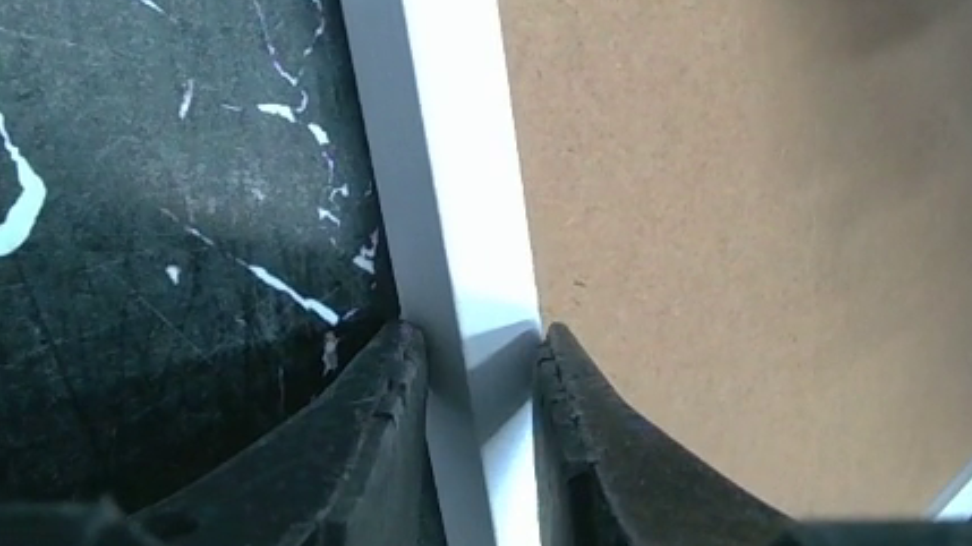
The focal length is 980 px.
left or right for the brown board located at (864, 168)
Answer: right
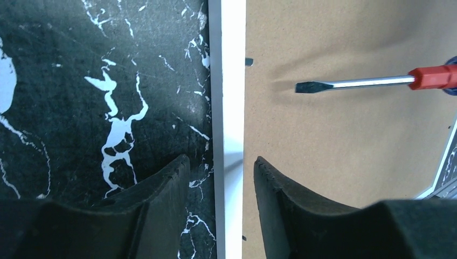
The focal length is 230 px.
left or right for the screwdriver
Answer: right
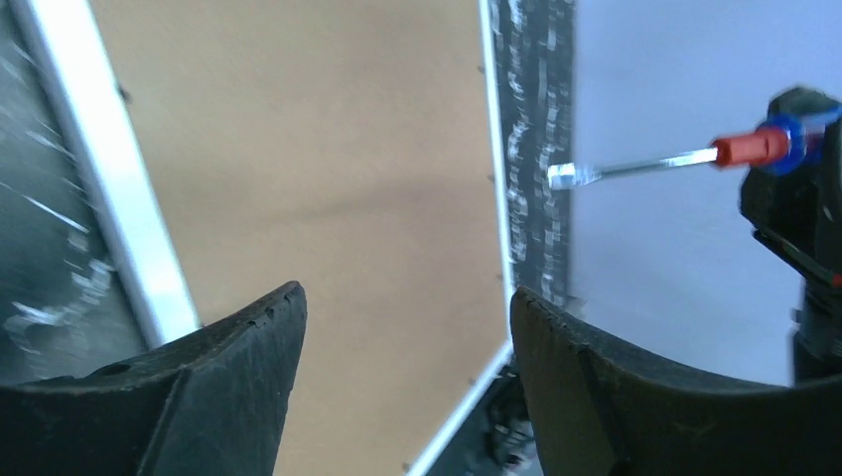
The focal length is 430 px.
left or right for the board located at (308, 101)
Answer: left
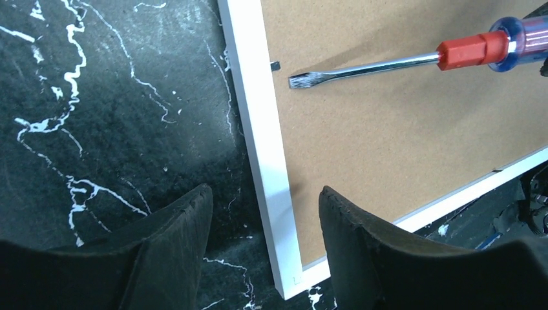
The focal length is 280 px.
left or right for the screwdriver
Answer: right
